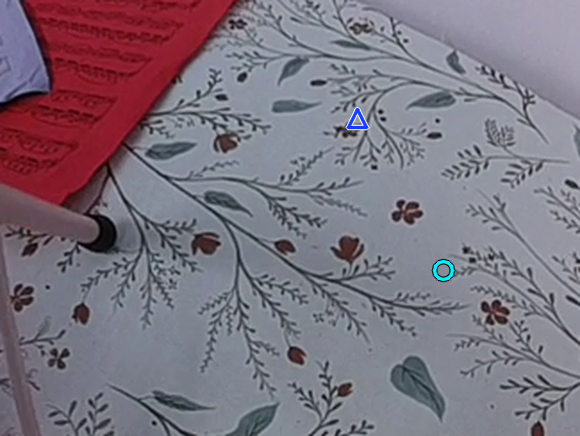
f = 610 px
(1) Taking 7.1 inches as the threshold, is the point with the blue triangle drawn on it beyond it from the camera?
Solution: Yep
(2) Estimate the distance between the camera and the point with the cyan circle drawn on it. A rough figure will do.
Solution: The estimated depth of the point with the cyan circle drawn on it from the camera is 12 inches.
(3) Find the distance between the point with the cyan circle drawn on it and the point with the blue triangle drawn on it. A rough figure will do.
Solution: Measured point to point, the point with the cyan circle drawn on it and the point with the blue triangle drawn on it are 5 inches apart.
